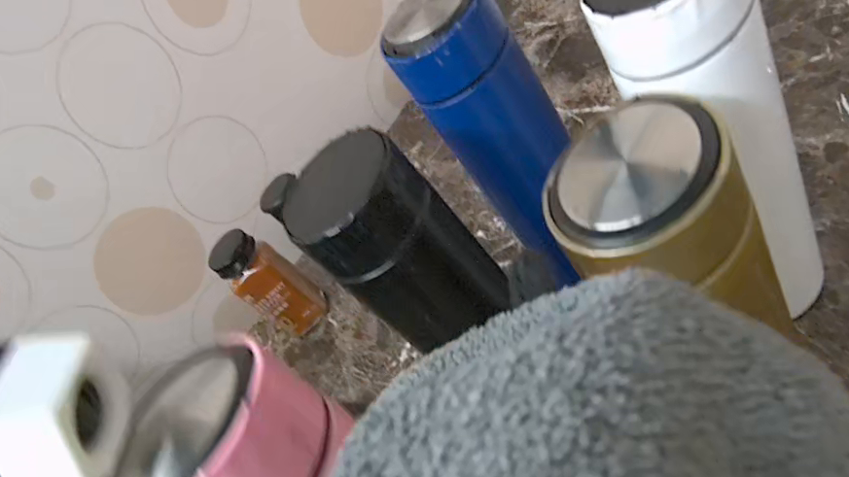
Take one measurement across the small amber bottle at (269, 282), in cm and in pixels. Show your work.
True size ≈ 11.0 cm
Opposite edges: (218, 241), (317, 322)
Apparent size = √((317 − 218)² + (322 − 241)²) = 128 px
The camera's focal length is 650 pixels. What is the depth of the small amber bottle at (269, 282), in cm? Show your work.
Depth = focal length × true size / apparent size = 650 × 11.0 / 128 = 55.9 cm
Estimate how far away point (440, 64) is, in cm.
32.1
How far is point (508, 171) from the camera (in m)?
0.378
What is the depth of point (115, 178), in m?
0.623
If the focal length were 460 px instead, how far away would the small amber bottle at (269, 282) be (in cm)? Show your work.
Depth = focal length × true size / apparent size = 460 × 11.0 / 128 = 39.5 cm
